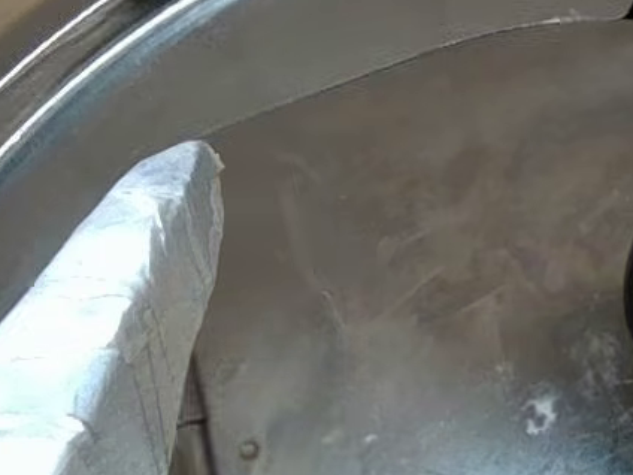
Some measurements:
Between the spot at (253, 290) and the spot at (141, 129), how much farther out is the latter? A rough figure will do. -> 25 mm
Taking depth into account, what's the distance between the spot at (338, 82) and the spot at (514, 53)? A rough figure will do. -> 30 mm
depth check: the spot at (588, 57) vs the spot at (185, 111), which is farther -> the spot at (185, 111)
